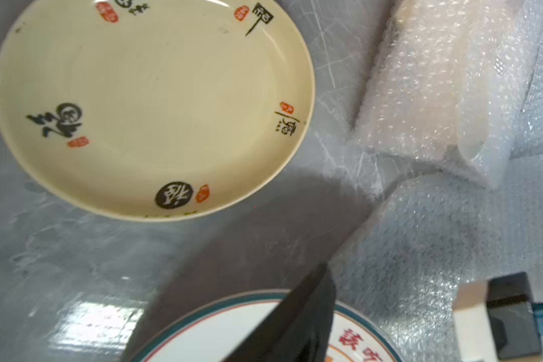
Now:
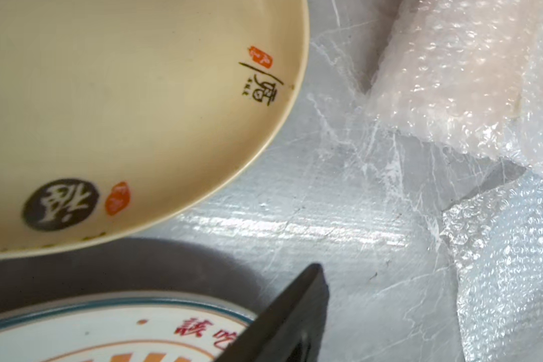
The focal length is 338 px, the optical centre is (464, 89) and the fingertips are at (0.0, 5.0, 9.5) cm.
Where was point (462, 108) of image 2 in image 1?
[412, 127]
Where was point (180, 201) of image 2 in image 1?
[237, 194]
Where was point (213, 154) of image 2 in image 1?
[257, 166]
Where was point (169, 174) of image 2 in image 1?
[230, 179]
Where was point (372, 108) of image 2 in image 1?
[356, 136]
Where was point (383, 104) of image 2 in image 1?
[362, 132]
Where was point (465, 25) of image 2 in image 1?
[411, 77]
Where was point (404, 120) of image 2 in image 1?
[375, 140]
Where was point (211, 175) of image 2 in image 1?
[255, 179]
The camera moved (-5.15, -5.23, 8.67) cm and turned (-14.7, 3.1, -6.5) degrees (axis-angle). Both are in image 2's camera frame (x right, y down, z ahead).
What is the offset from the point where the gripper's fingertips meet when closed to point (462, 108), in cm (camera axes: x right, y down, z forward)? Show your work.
Same point in image 1: (412, 127)
Lens distortion: small
With the camera's turn undone = (412, 127) rotated by (14.7, -3.1, 6.5) degrees = (394, 33)
Disparity in y = 33 - 108 = -75 px
Pixels from centre = 33 - 89 = -56 px
Depth = (focal length * move down - pixels from centre * move ahead) / disparity = (338 * (-5.23) - (-56) * 8.67) / (-75) = (-1767.74 - (-485.52)) / (-75) = -1282.22 / (-75) = 17.1 cm
Right of the camera = (x - centre x) * depth / focal length = (462 - 464) * 17.1 / 338 = -0.1 cm
Down from the camera = (y - centre y) * depth / focal length = (108 - 89) * 17.1 / 338 = 1.0 cm
Offset = (right, down, depth) - fingertips = (-0.1, 1.0, 17.1) - (0.0, 5.0, 9.5) = (-0.1, -4.0, 7.6) cm
Between the fingers? no
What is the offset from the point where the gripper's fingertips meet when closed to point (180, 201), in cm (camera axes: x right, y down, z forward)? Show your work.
Same point in image 1: (237, 194)
Lens distortion: small
With the camera's turn undone = (237, 194) rotated by (14.7, -3.1, 6.5) degrees = (213, 79)
Disparity in y = 79 - 201 = -122 px
Pixels from centre = 79 - 89 = -10 px
Depth = (focal length * move down - pixels from centre * move ahead) / disparity = (338 * (-5.23) - (-10) * 8.67) / (-122) = (-1767.74 - (-86.7)) / (-122) = -1681.04 / (-122) = 13.8 cm
Right of the camera ~ -11.6 cm
Down from the camera ~ 4.3 cm
Offset = (right, down, depth) - fingertips = (-11.6, 4.3, 13.8) - (0.0, 5.0, 9.5) = (-11.6, -0.7, 4.3) cm
Between the fingers? no
